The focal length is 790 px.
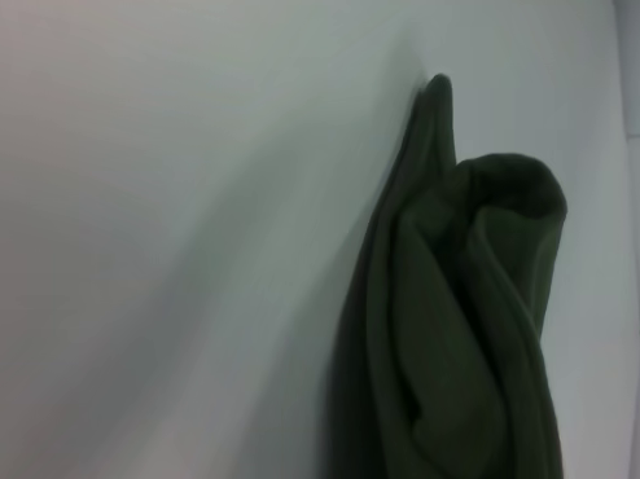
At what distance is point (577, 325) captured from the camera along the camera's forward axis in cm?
67.3

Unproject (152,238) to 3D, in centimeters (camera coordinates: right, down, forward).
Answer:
(-3.9, 0.0, 18.6)

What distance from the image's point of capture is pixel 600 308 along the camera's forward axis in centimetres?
80.6

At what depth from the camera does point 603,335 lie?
0.826 meters

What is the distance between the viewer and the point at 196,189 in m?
0.199

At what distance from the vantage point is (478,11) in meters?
0.405

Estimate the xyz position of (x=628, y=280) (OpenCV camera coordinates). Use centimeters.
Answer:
(41.6, 5.5, 107.2)

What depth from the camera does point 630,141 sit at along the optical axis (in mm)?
1039

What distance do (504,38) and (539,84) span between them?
0.100 m

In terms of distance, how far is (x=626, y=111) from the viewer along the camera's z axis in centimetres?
101.1

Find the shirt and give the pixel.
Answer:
[470, 351]

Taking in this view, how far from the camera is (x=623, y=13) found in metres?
0.928

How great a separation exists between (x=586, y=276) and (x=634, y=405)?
49.8 cm

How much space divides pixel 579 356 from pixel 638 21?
0.459 metres

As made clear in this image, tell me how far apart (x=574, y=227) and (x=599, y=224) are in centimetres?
15.3
